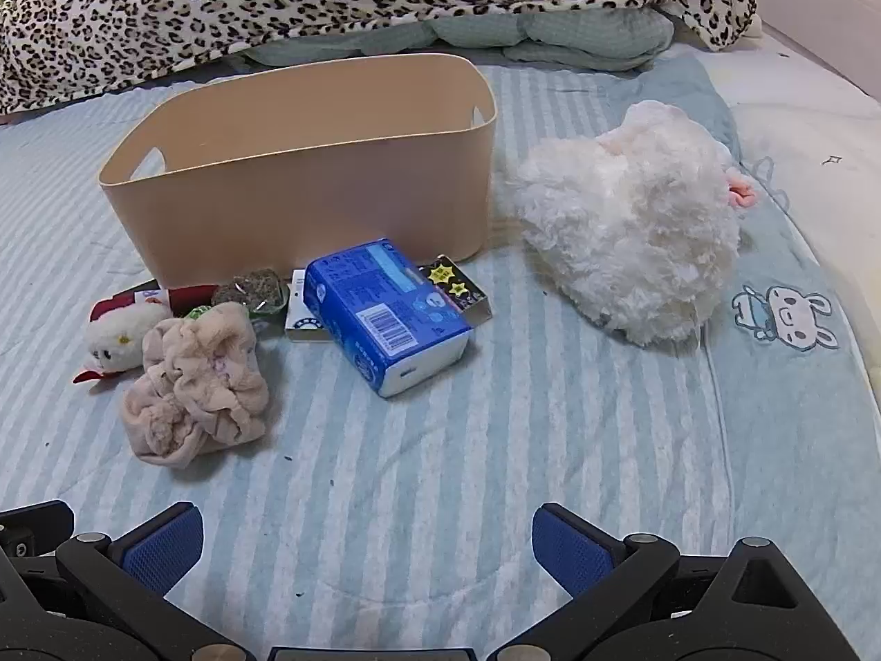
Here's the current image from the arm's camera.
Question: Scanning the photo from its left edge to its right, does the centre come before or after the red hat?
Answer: After.

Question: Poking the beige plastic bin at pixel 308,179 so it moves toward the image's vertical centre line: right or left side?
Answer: Left.

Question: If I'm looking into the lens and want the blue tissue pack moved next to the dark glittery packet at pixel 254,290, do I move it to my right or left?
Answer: Right.

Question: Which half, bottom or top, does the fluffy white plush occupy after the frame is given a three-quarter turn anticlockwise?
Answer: Bottom.

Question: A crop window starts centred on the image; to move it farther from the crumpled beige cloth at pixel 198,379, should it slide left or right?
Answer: Right.

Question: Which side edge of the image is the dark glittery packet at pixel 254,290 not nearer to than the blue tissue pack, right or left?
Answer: Right.

